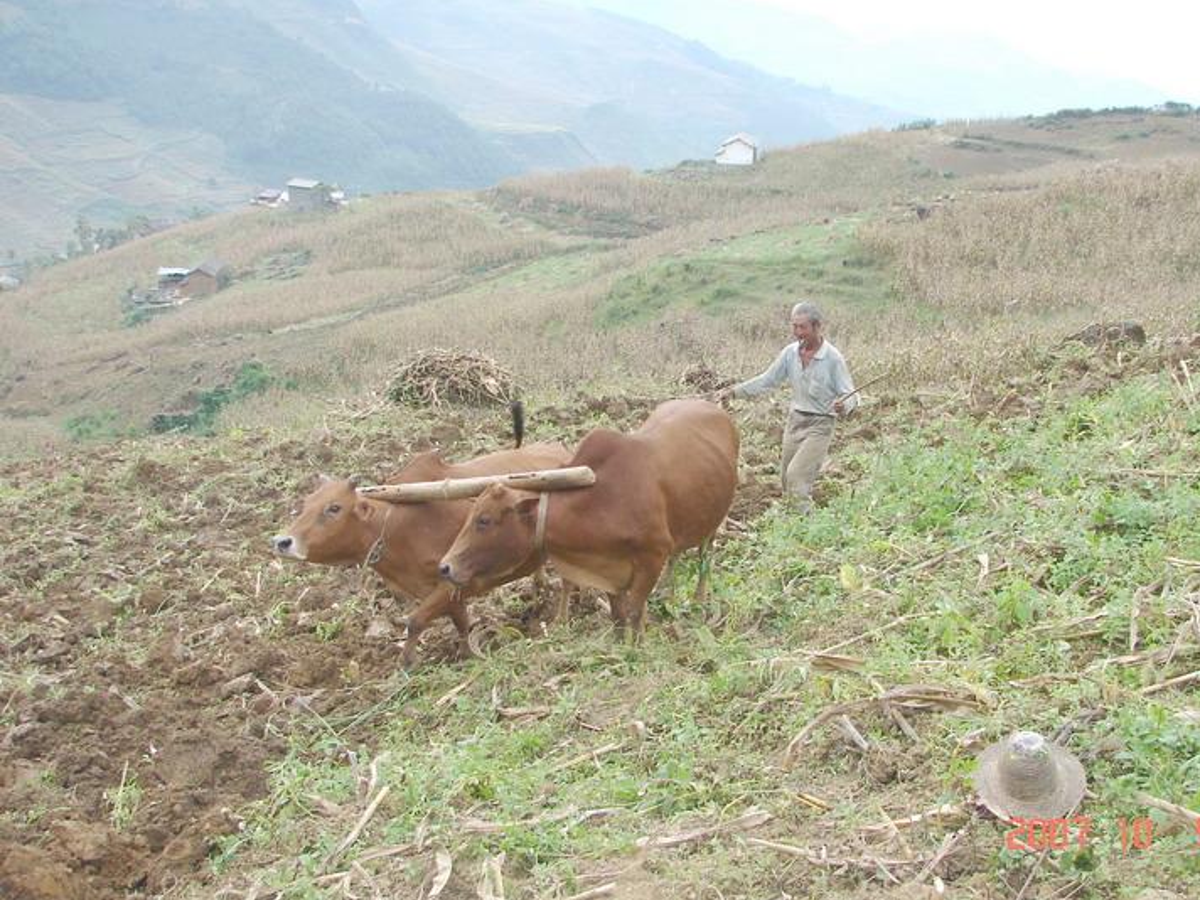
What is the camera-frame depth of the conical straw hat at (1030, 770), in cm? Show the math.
Edges: (973, 775), (1086, 775)
Real size across the line of sight ≈ 37.5 cm
Size in pixels = 1086 - 973 = 113 px
Focal length ≈ 1160 px
Distance = focal length * real size / size in pixels = 1160 * 37.5 / 113 = 385.0 cm
